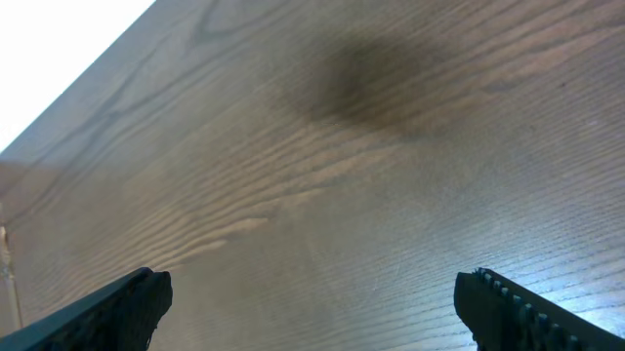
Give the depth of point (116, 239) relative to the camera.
Around 439 millimeters.
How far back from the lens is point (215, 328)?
Around 363 millimeters.
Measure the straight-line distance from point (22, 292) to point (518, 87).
Around 756 millimeters.
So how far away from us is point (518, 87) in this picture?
Around 256 millimeters.
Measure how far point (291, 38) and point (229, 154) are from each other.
Around 147 millimeters.
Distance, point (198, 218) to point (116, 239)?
Around 153 millimeters.
